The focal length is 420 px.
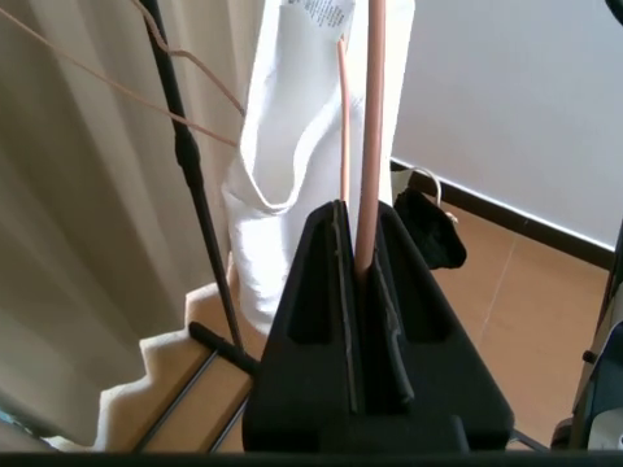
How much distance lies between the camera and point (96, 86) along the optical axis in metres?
0.711

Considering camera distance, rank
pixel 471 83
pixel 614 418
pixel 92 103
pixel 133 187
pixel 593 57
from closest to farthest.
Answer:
pixel 614 418 → pixel 92 103 → pixel 133 187 → pixel 593 57 → pixel 471 83

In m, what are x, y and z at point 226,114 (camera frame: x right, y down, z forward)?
(-0.206, -0.290, 1.035)

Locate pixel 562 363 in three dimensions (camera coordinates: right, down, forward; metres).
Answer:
(0.769, 0.399, 1.273)

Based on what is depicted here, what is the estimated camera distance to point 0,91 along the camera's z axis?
1.924 feet

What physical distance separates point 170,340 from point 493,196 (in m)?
1.233

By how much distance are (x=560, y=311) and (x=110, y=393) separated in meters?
1.417

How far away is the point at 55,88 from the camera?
64.9 cm

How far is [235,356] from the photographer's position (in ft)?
4.167

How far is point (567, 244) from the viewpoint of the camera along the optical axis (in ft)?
4.908

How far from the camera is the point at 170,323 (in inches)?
50.76

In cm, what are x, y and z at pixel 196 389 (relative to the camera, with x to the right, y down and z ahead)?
(-33.0, 45.0, 122.3)

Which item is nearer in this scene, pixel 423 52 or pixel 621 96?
pixel 621 96

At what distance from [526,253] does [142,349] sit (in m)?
1.350

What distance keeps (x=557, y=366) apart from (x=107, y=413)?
131.9 cm

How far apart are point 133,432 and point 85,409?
5.98 inches

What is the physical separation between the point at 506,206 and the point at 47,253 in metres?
1.440

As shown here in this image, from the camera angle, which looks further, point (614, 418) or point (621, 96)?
point (621, 96)

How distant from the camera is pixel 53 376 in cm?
92.5

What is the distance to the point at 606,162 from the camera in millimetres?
1249

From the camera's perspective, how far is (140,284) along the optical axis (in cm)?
107.6

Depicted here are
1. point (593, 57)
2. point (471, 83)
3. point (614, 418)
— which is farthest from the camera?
point (471, 83)

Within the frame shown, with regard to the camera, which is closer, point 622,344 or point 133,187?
point 622,344
